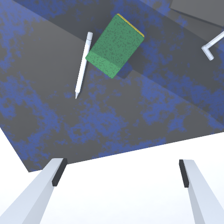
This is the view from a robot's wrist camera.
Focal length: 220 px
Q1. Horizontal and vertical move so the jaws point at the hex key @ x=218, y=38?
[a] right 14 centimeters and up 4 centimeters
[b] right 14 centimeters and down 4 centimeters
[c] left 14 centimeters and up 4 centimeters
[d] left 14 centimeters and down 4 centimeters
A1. a

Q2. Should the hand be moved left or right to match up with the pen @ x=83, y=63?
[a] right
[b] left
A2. b

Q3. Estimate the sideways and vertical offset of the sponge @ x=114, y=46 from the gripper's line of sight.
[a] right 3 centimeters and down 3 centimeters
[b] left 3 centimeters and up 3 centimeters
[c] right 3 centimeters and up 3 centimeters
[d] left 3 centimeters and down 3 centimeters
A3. b

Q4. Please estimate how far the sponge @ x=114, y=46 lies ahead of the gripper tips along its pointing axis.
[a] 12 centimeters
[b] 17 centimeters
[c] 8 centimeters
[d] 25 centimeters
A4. d

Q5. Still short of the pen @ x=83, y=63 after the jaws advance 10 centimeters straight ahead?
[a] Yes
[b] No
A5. a

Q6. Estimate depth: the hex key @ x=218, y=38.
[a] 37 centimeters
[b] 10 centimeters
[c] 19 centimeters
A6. a

